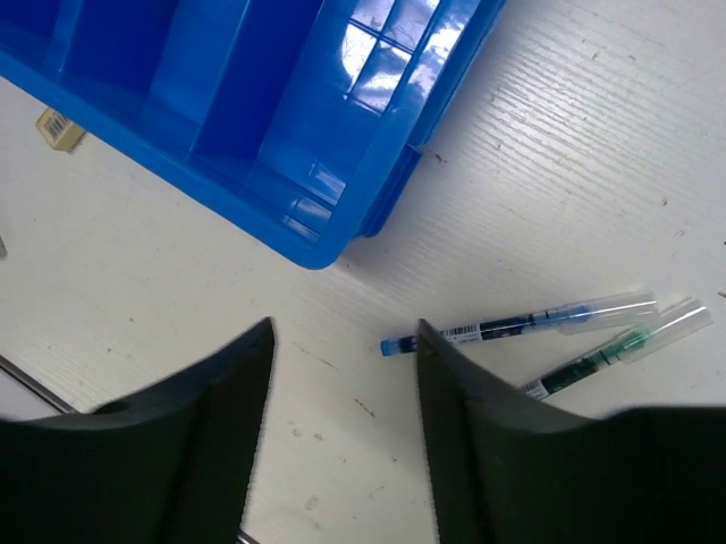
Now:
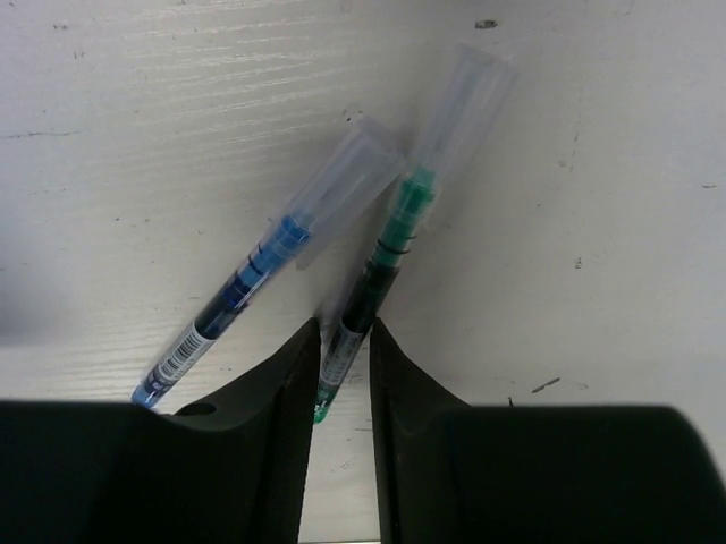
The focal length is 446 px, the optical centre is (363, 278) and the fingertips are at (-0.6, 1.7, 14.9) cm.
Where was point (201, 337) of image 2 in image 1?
[479, 331]
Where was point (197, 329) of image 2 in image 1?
[480, 326]
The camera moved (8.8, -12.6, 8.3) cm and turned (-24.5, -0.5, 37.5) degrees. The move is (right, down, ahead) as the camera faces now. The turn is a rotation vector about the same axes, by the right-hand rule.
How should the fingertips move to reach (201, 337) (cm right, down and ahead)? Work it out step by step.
Match in image 1: (479, 331)
Lens distortion: small
With the camera's turn undone = (479, 331) rotated by (24.5, 0.5, -37.5) degrees = (437, 57)
Disparity in y = 57 − 337 = -280 px
Pixels from centre = 57 − 278 = -221 px
Depth = (focal length × move down − pixels from centre × move ahead) ÷ disparity = (446 × (-12.6) − (-221) × 8.3) ÷ (-280) = (-5619.6 − (-1834.3)) ÷ (-280) = -3785.3 ÷ (-280) = 13.5 cm
Right of the camera = (x − centre x) × depth ÷ focal length = (201 − 363) × 13.5 ÷ 446 = -4.9 cm
Down from the camera = (y − centre y) × depth ÷ focal length = (337 − 278) × 13.5 ÷ 446 = 1.8 cm
From the fingertips = (right, down, depth) − fingertips = (-4.9, 1.8, 13.5) − (-0.6, 1.7, 14.9) = (-4.3, 0.1, -1.4) cm
Between the fingers? maybe
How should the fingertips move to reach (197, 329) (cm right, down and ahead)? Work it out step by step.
Match in image 1: (480, 326)
Lens distortion: small
With the camera's turn undone = (480, 326) rotated by (24.5, 0.5, -37.5) degrees = (435, 51)
Disparity in y = 51 − 329 = -278 px
Pixels from centre = 51 − 278 = -227 px
Depth = (focal length × move down − pixels from centre × move ahead) ÷ disparity = (446 × (-12.6) − (-227) × 8.3) ÷ (-278) = (-5619.6 − (-1884.1)) ÷ (-278) = -3735.5 ÷ (-278) = 13.4 cm
Right of the camera = (x − centre x) × depth ÷ focal length = (197 − 363) × 13.4 ÷ 446 = -5.0 cm
Down from the camera = (y − centre y) × depth ÷ focal length = (329 − 278) × 13.4 ÷ 446 = 1.5 cm
From the fingertips = (right, down, depth) − fingertips = (-5.0, 1.5, 13.4) − (-0.6, 1.7, 14.9) = (-4.4, -0.2, -1.5) cm
Between the fingers? maybe
